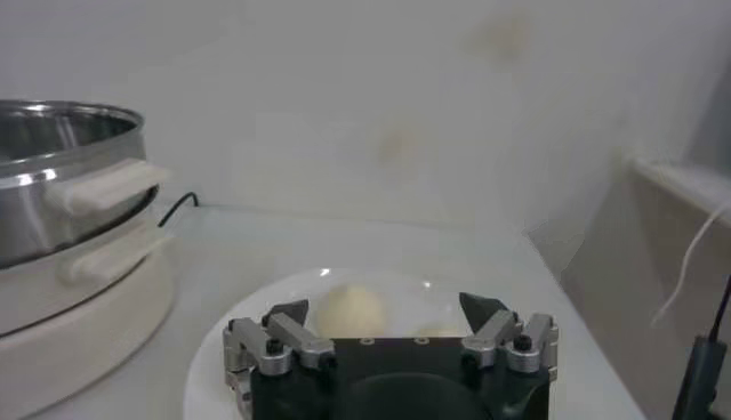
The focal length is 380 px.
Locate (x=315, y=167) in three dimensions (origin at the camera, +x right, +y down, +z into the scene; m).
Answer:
(-0.092, -0.087, 0.655)

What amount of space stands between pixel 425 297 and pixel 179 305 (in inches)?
12.07

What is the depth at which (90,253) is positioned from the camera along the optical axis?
0.307 m

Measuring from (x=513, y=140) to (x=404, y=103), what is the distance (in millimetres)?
187

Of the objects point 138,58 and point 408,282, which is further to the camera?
point 138,58

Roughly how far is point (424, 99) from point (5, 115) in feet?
1.775

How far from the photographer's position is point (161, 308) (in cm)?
42.3

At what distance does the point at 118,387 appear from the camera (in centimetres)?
35.4

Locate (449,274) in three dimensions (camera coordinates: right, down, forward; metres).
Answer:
(0.119, 0.084, 0.554)

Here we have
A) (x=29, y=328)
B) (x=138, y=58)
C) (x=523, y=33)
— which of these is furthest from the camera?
(x=138, y=58)

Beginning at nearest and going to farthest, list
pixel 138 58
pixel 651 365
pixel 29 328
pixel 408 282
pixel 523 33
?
1. pixel 29 328
2. pixel 408 282
3. pixel 523 33
4. pixel 138 58
5. pixel 651 365

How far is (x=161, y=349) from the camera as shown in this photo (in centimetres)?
39.9

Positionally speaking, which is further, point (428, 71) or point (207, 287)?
point (428, 71)

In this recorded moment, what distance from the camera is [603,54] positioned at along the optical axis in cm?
54.8

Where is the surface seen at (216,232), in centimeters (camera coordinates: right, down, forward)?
(-25.4, 2.5, 62.7)

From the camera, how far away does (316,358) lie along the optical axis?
0.493 feet

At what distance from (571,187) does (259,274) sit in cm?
52.5

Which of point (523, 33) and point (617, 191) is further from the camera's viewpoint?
point (617, 191)

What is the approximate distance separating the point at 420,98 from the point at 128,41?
1.567 ft

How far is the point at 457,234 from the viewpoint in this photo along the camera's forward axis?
664 millimetres

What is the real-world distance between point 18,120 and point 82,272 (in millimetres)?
285

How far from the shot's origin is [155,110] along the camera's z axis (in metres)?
0.638

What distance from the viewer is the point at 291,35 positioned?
570mm
